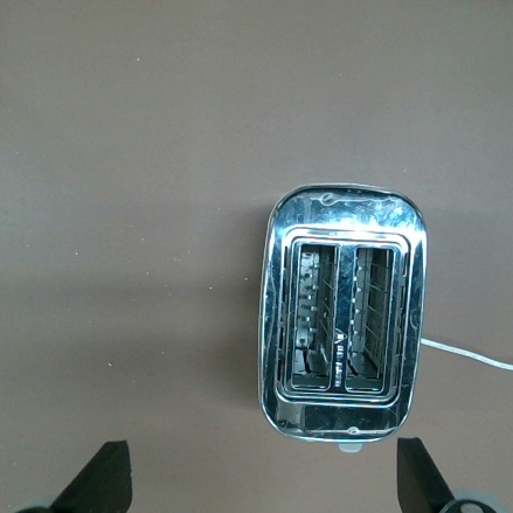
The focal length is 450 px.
left or right for the toaster at <345, 310>
Right.
How deep is the toaster at <345, 310> relative to the fingertips, in the gripper's pointing direction? Measure in cm. Round it.
Roughly 27 cm.
